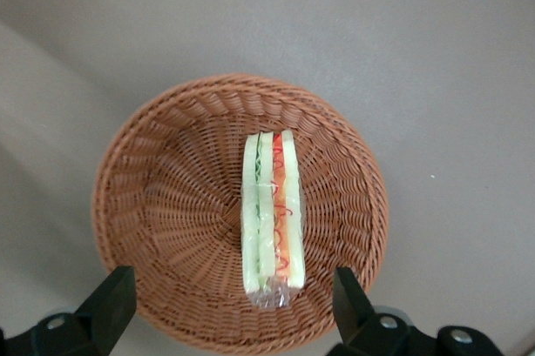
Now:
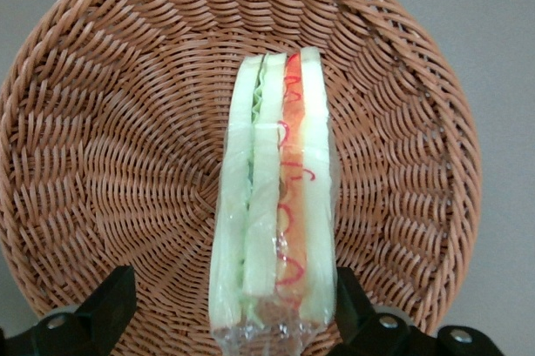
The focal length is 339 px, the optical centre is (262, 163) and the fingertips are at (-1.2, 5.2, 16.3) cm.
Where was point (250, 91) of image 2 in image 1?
[253, 161]
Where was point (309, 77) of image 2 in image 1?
[287, 151]
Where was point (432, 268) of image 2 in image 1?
[365, 256]
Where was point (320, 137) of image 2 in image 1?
[294, 189]
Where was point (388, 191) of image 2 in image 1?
[340, 209]
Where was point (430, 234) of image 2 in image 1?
[364, 236]
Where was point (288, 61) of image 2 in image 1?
[274, 139]
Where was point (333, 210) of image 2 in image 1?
[302, 231]
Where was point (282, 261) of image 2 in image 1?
[277, 259]
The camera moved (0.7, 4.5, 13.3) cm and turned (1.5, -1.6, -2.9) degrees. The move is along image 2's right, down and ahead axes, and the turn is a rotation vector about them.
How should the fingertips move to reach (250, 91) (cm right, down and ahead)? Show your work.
Match in image 1: (253, 161)
Lens distortion: small
Corrected for the turn = (253, 161) rotated by (-1.5, 1.6, 2.9) degrees = (262, 170)
Parallax in y = 170 - 91 = 79 px
Pixels from centre = 170 - 163 = 7 px
Depth = (focal length * move down - pixels from centre * move ahead) / parallax = (339 * 4.5 - 7 * 13.3) / 79 = (1525.5 - 93.1) / 79 = 1432.4 / 79 = 18.1 cm
Right of the camera = (x - centre x) * depth / focal length = (250 - 262) * 18.1 / 339 = -0.6 cm
Down from the camera = (y - centre y) * depth / focal length = (91 - 163) * 18.1 / 339 = -3.8 cm
From the fingertips = (right, down, depth) - fingertips = (-0.6, -3.8, 18.1) - (-1.2, 5.2, 16.3) = (0.6, -9.0, 1.8) cm
Between the fingers? no
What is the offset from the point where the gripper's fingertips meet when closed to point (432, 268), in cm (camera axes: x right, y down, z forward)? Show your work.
Match in image 1: (365, 256)
Lens distortion: small
Corrected for the turn = (365, 256) rotated by (-1.5, 1.6, 2.9) degrees = (371, 272)
Parallax in x = 371 - 432 = -61 px
Pixels from centre = 371 - 262 = 109 px
Depth = (focal length * move right - pixels from centre * move ahead) / parallax = (339 * 0.7 - 109 * 13.3) / (-61) = (237.3 - 1449.7) / (-61) = -1212.4 / (-61) = 19.9 cm
Right of the camera ≈ 10.2 cm
Down from the camera ≈ 6.2 cm
From the fingertips = (right, down, depth) - fingertips = (10.2, 6.2, 19.9) - (-1.2, 5.2, 16.3) = (11.4, 1.0, 3.6) cm
Between the fingers? no
